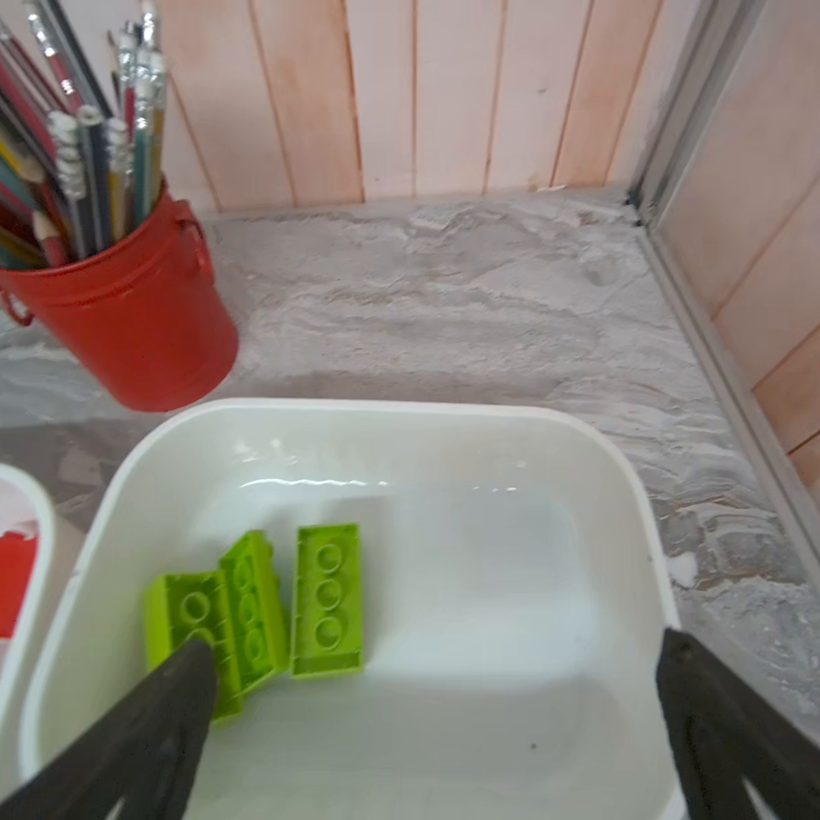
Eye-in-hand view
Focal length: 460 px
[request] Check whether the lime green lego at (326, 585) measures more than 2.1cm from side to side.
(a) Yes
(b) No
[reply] a
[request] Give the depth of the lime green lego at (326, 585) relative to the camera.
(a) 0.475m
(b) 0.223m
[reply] b
